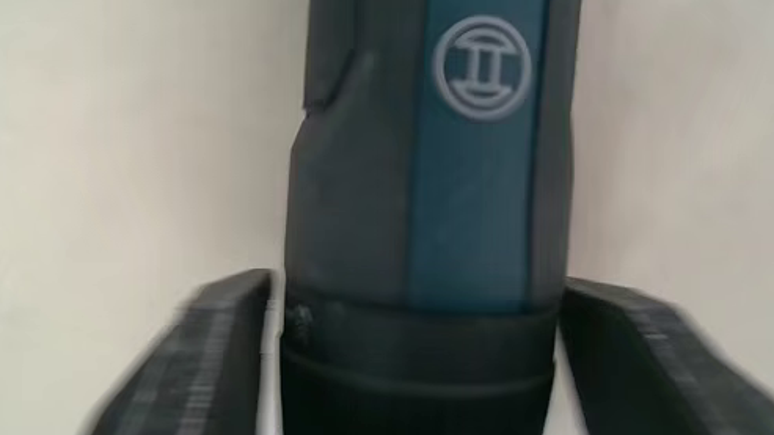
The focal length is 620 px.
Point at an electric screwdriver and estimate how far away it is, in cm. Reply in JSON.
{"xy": [427, 220], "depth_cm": 7.3}
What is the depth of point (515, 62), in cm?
7.3
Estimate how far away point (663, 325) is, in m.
0.075
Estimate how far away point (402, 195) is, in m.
0.073
